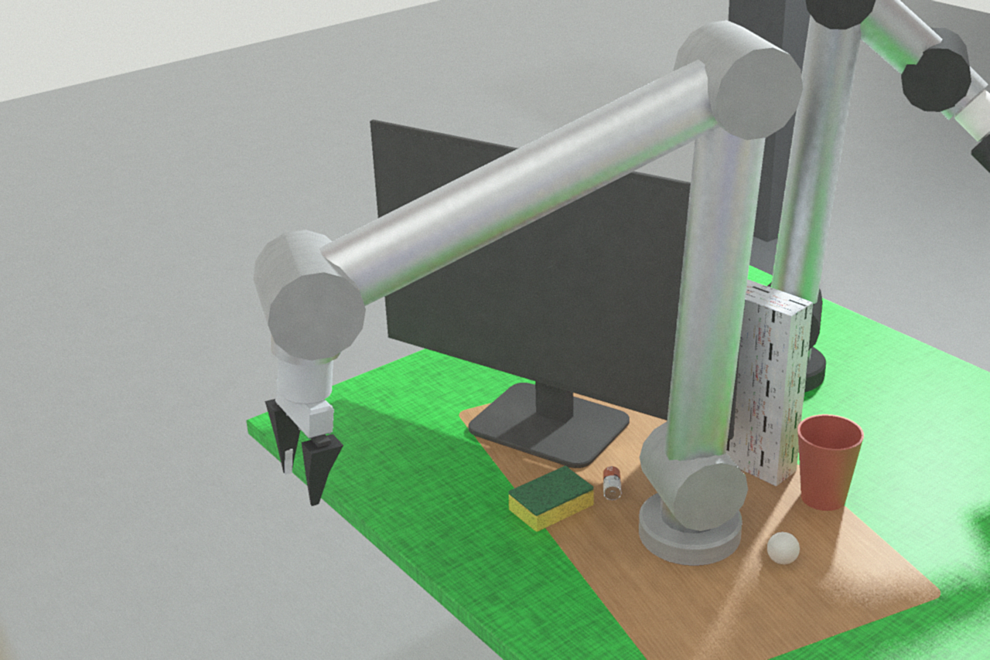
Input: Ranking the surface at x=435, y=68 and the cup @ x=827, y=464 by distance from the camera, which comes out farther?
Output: surface at x=435, y=68
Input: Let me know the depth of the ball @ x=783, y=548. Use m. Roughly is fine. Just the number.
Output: 1.7
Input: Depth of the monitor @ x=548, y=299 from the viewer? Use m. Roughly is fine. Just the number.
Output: 2.0
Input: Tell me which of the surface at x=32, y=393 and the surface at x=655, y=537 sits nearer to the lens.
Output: surface at x=655, y=537
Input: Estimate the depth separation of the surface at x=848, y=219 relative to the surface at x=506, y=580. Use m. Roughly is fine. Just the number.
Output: 2.5
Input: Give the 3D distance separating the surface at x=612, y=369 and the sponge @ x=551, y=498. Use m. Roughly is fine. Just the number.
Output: 0.2
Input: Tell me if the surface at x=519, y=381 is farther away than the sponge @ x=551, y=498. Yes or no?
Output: yes
